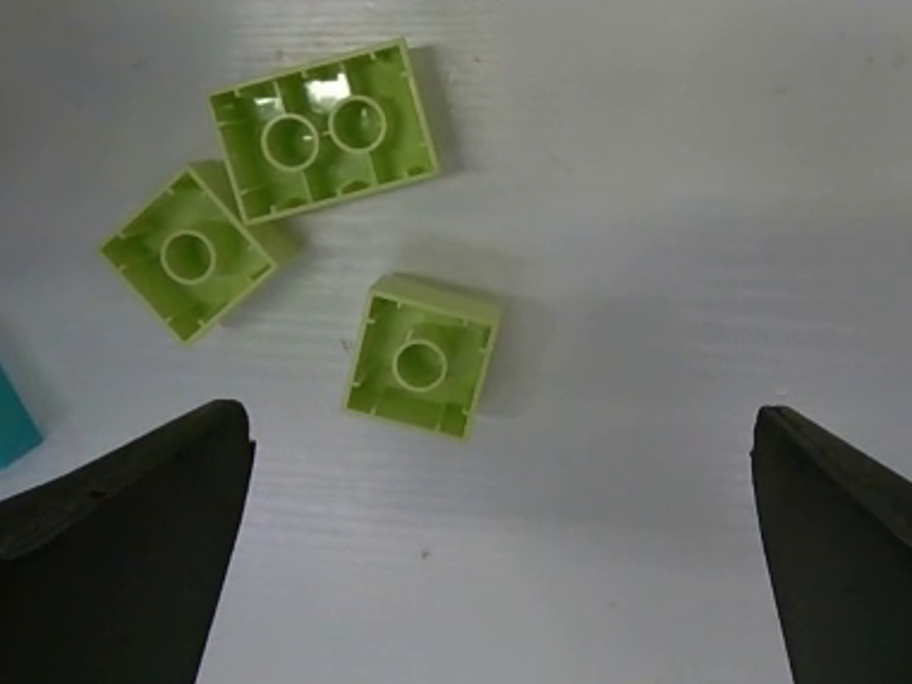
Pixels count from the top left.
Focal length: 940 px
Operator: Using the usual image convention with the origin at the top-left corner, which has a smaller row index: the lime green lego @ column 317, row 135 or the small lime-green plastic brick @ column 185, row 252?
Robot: the lime green lego
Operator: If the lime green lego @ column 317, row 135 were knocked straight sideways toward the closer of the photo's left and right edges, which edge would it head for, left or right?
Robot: left
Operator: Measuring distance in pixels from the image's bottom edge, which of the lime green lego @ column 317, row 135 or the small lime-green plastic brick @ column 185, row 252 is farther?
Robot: the lime green lego
